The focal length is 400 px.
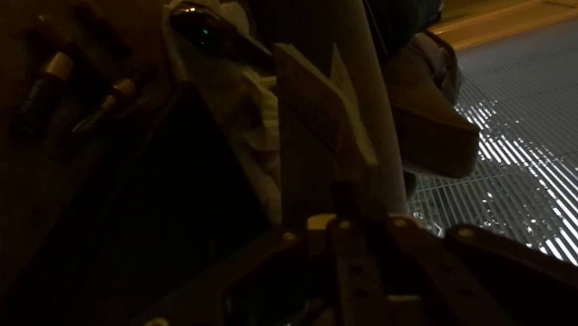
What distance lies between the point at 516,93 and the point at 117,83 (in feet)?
7.510

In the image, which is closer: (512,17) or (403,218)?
(403,218)

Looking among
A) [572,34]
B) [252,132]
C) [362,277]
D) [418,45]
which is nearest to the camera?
[362,277]

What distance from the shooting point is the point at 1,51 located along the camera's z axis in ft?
0.610

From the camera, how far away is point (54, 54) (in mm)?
203

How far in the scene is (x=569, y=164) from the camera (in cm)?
145.5

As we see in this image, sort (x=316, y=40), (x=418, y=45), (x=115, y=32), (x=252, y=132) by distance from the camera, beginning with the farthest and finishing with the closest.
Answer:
(x=418, y=45)
(x=316, y=40)
(x=252, y=132)
(x=115, y=32)

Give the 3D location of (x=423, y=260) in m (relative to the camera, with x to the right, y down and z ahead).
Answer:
(0.034, 0.025, 0.103)

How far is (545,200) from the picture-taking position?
132.8 cm

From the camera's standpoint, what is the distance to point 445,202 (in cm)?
152.8

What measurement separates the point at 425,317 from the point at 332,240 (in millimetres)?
36

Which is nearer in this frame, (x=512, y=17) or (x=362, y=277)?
(x=362, y=277)

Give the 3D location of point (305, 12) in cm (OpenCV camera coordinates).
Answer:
(2.4, -22.1, 58.6)

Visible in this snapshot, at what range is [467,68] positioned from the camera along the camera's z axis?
8.902 ft

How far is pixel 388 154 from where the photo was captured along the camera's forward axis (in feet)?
2.406

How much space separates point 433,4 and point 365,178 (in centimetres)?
101.4

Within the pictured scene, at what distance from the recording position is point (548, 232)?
1.220m

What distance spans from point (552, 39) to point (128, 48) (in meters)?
3.092

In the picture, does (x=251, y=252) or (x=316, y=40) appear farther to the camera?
(x=316, y=40)

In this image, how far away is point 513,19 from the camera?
11.499 ft

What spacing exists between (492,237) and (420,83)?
83.6 centimetres

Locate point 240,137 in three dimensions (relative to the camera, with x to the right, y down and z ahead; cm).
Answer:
(-4.0, -2.1, 33.0)

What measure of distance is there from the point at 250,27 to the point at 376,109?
26.2 cm
